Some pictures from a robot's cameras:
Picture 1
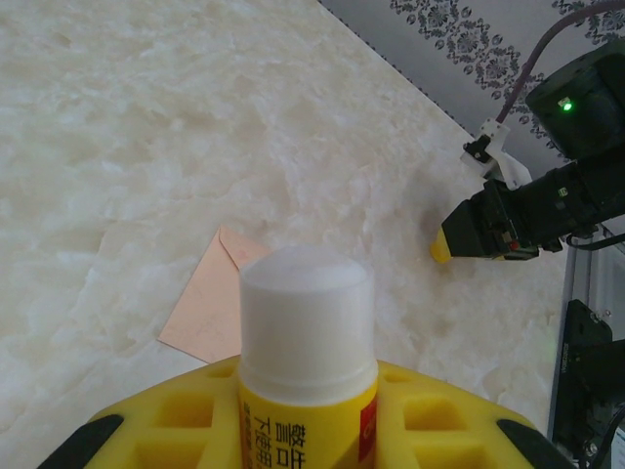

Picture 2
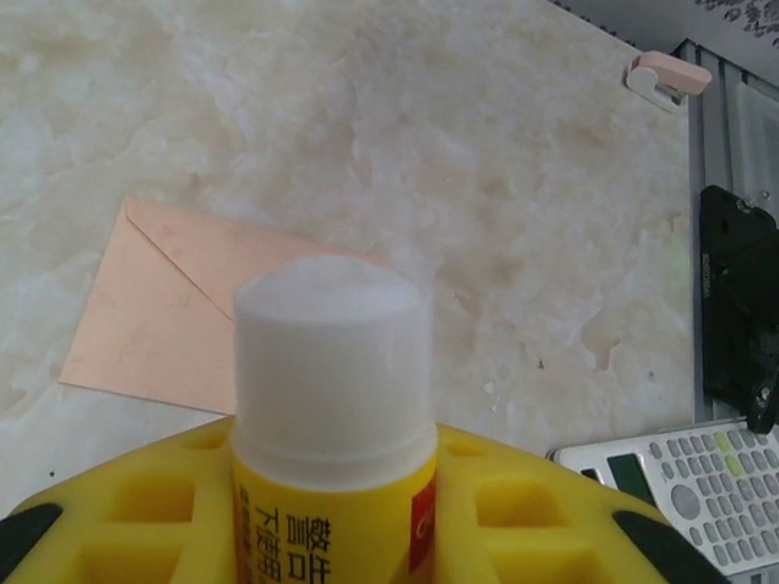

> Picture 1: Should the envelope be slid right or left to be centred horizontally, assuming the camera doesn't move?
right
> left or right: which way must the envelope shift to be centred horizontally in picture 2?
right
